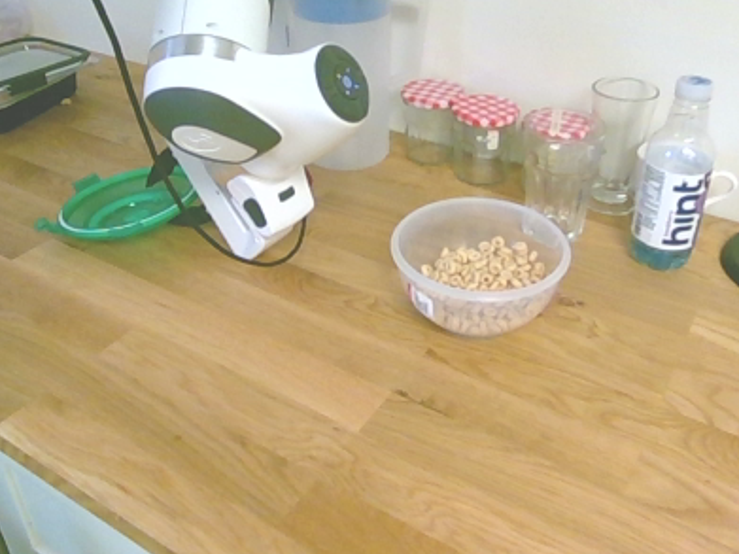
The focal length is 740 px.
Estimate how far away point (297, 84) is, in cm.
58.2
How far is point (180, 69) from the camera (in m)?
0.559
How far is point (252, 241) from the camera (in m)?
0.741
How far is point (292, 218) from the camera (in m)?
0.721
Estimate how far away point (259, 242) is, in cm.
72.8
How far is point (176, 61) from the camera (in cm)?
56.3
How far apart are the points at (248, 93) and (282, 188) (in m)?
0.157
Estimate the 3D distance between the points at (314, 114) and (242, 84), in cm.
6.1
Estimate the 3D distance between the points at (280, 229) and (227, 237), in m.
0.086
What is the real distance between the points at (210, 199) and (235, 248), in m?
0.057
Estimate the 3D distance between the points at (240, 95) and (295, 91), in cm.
4.3
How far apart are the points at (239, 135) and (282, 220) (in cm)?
14.9
